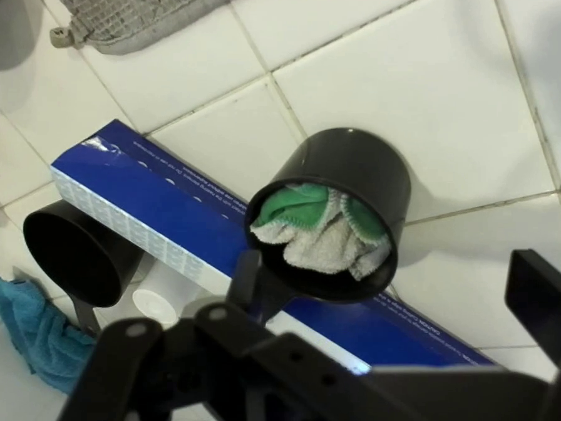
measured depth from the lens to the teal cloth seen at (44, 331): 0.532 meters.
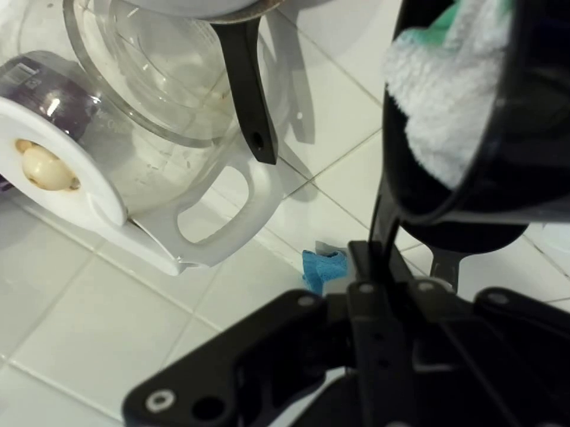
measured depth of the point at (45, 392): 0.361 meters.
